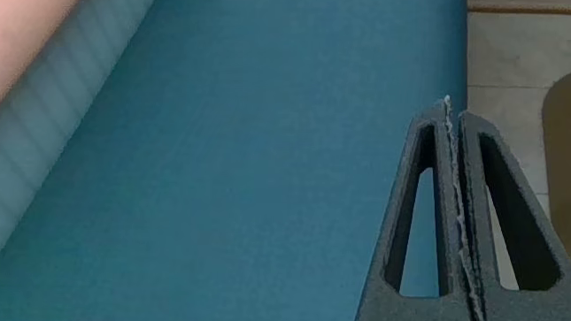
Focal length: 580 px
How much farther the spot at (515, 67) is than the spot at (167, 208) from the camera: 69 cm.
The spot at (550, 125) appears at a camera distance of 127 cm.
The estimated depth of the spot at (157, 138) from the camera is 82 cm.
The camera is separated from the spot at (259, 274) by 65 cm.
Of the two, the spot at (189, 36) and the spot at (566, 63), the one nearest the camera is the spot at (189, 36).
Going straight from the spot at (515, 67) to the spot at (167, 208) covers 106 cm.
